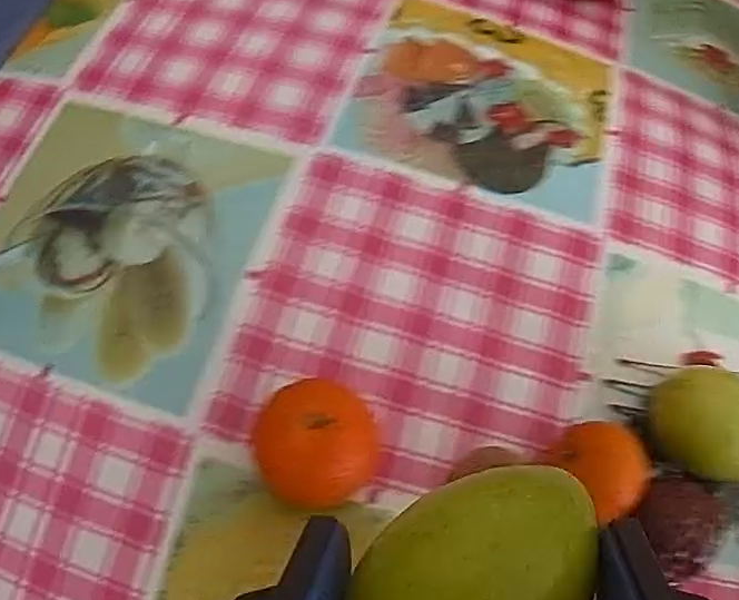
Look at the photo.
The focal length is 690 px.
distance camera the checked tablecloth at <410, 283> I'd estimate 253 mm.
distance camera the large green mango at <471, 597> I'd estimate 95 mm.
distance camera point <712, 230> I'd estimate 277 mm.
distance camera point <371, 193> I'd estimate 269 mm.
distance camera point <95, 171> I'd estimate 263 mm.
distance camera point <496, 478> I'd estimate 111 mm.
Which is closer: point <443, 460>, point <161, 147>? Point <443, 460>, I think.
